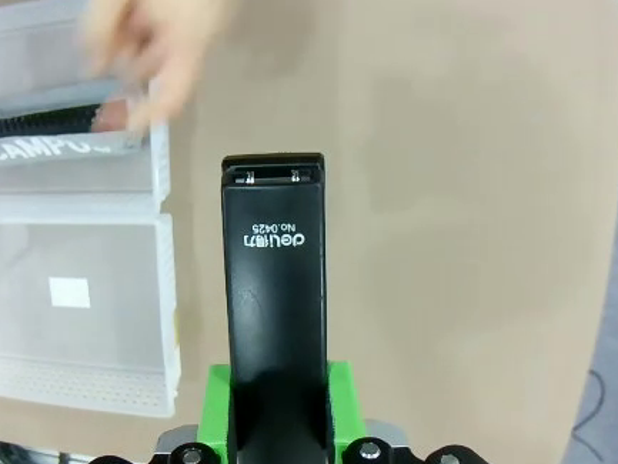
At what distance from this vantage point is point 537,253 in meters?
0.533

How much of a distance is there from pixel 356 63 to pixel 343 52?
0.017 m

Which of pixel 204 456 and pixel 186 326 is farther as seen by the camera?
pixel 186 326

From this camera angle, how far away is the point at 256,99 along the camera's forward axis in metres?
0.503

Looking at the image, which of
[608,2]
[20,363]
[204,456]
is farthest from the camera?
[20,363]

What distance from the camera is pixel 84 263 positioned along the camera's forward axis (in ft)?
1.781

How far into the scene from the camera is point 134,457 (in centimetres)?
60.5

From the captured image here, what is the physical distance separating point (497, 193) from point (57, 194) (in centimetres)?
47.1

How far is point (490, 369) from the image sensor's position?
0.564 metres

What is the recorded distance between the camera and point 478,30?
0.482 m

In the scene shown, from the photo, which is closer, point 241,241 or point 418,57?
point 241,241

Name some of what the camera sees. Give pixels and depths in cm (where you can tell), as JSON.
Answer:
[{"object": "pouch", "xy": [44, 143]}, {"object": "stapler", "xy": [274, 297], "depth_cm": 12.8}]

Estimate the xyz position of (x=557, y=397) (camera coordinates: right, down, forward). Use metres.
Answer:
(0.311, 0.201, 0.573)

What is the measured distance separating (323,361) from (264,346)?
0.016 meters

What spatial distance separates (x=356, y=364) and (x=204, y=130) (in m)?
0.300

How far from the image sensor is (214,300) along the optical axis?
0.552m

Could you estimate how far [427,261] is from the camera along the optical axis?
0.537m

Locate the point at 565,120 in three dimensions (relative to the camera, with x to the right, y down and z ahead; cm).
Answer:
(27.4, -11.9, 49.9)
